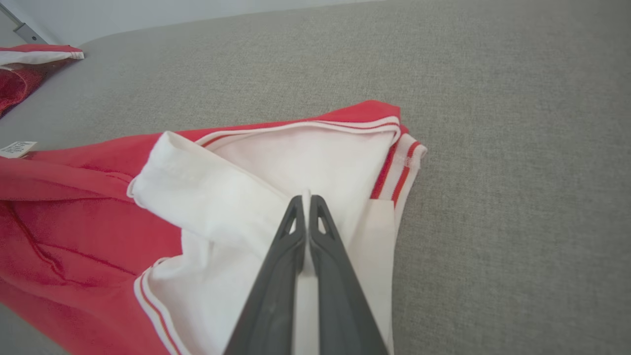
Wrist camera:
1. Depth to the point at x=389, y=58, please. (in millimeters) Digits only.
195
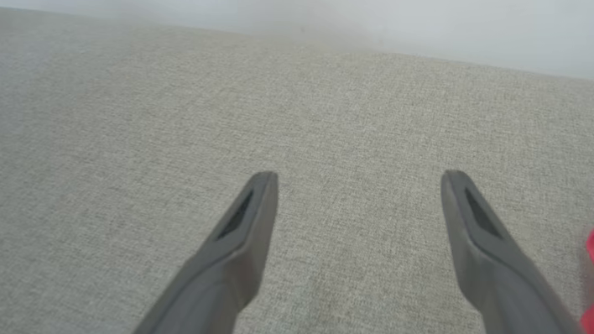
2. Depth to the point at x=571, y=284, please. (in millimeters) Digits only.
155
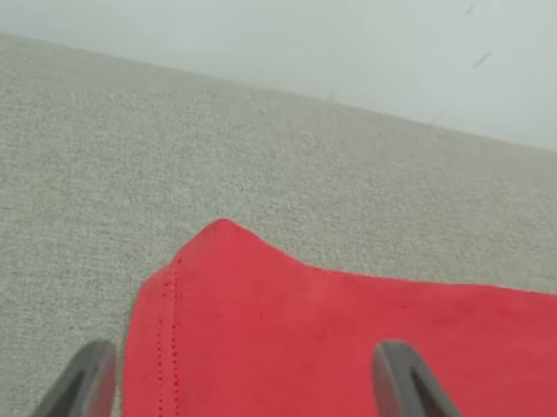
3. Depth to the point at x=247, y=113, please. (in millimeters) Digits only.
365
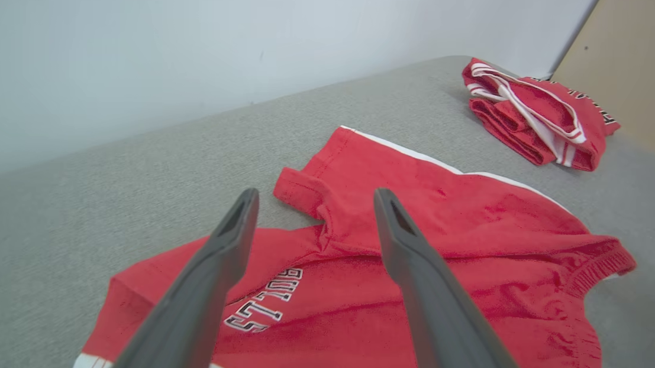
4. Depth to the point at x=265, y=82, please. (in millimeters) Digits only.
521
